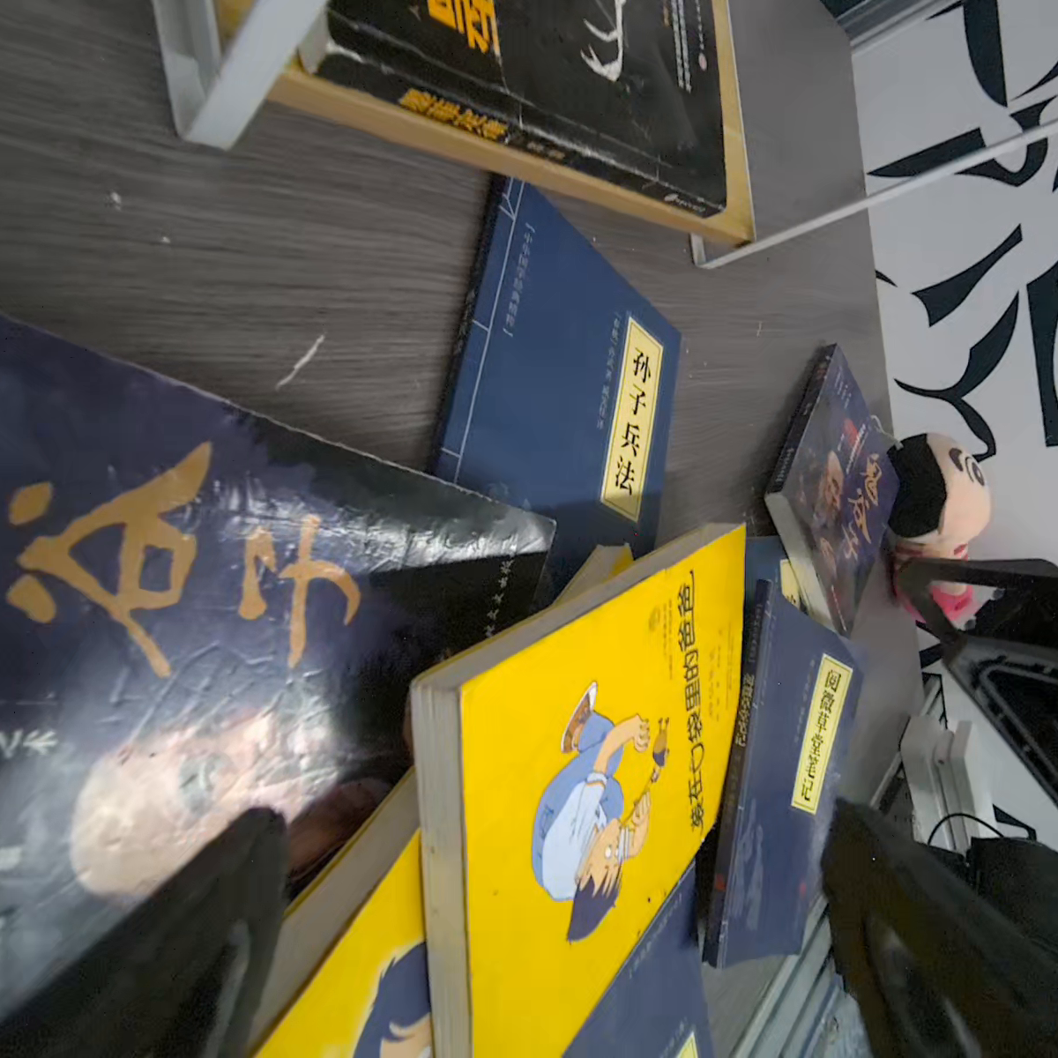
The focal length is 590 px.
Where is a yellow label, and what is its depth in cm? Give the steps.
Position in the image: (639, 368)
Opposite edges: (619, 512), (647, 330)
Apparent size = √((647 - 619)² + (512 - 330)²) = 184 px
Actual size ≈ 9.2 cm
Distance = focal length × actual size / apparent size = 590 × 9.2 / 184 = 29.5 cm
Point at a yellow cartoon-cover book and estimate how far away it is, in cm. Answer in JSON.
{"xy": [363, 1008], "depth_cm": 14.7}
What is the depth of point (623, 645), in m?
0.208
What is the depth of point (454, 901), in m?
0.155
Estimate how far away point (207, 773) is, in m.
0.143
